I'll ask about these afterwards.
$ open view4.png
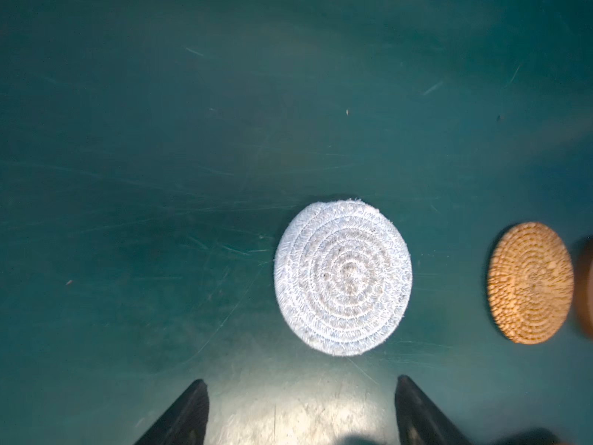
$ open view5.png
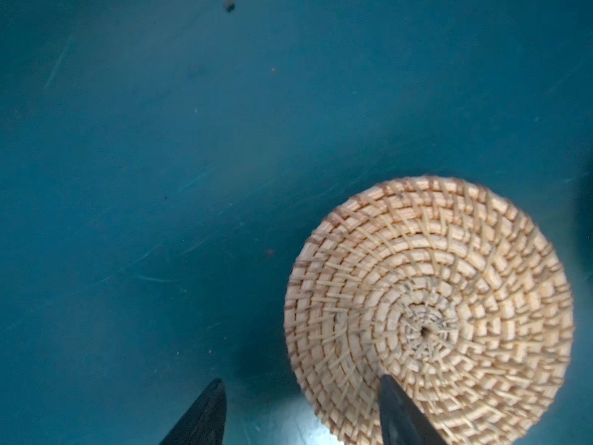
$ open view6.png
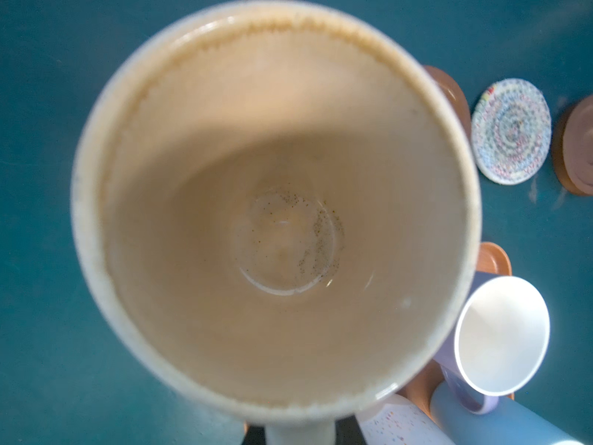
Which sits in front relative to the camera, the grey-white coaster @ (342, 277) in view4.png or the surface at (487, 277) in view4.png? grey-white coaster @ (342, 277) in view4.png
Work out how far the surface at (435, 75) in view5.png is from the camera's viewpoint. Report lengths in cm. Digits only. 9.8
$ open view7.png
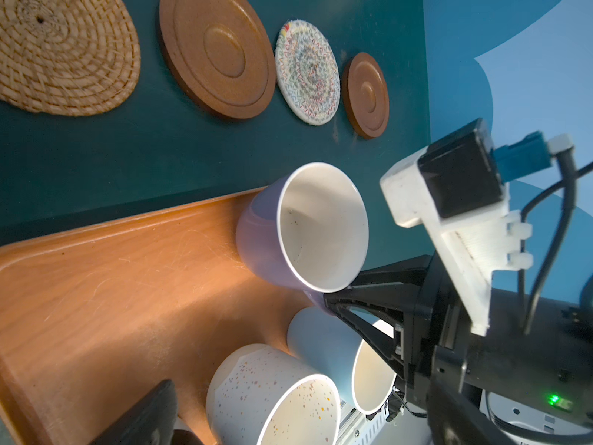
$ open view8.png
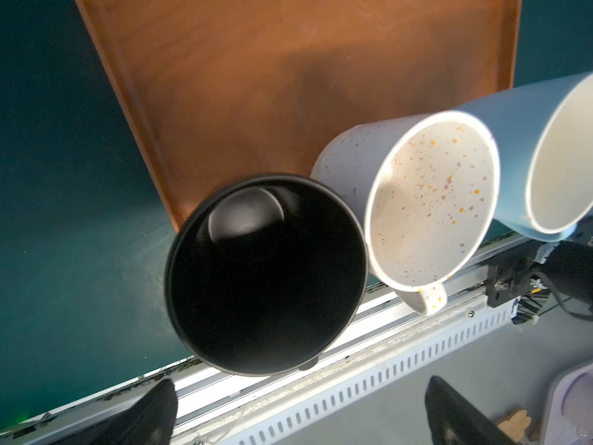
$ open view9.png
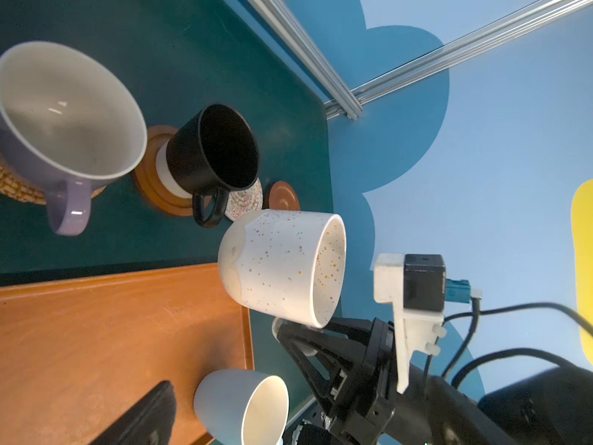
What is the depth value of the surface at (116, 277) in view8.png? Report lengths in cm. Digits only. 17.9
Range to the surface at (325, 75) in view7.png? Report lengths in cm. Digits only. 32.6
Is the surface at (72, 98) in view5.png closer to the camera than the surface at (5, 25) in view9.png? yes
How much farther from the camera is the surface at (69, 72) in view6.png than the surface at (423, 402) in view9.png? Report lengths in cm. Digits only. 3.7
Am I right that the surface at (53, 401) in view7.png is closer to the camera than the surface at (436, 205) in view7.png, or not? no
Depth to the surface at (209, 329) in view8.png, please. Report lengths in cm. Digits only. 11.5
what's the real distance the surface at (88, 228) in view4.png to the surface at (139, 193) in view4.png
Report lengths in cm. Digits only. 3.2
